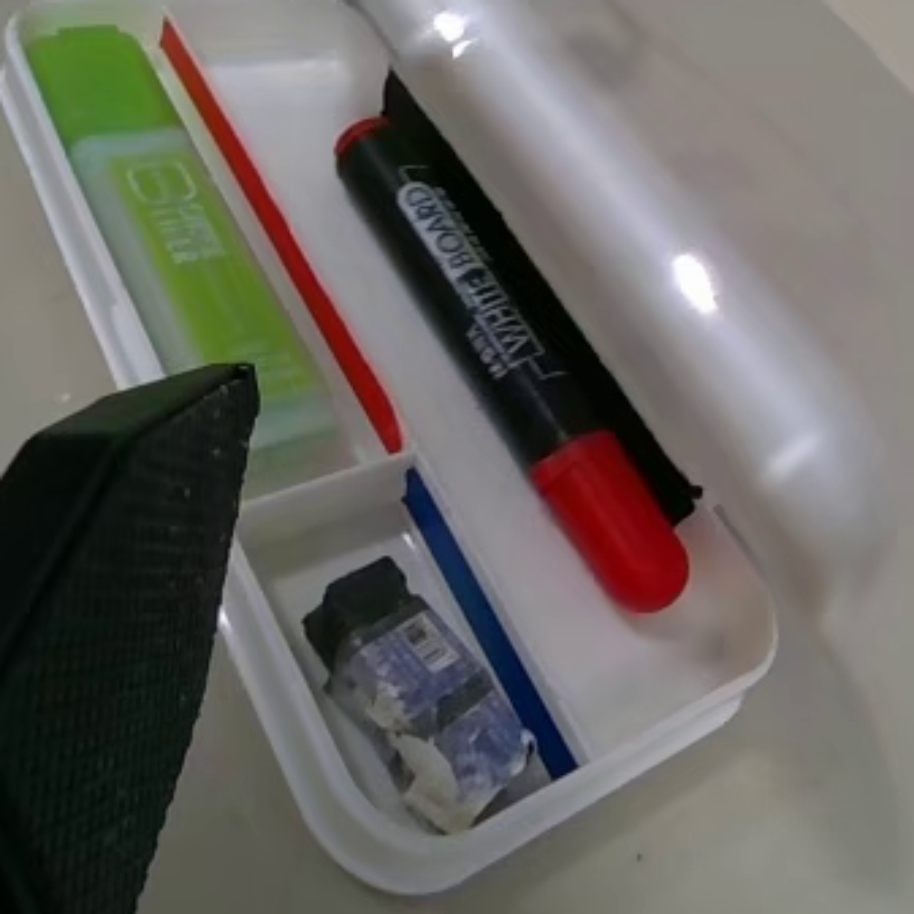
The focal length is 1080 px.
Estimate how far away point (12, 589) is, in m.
0.062
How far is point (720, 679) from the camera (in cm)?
21.9
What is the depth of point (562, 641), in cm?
21.5
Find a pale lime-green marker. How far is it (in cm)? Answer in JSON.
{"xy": [210, 307], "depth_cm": 21.6}
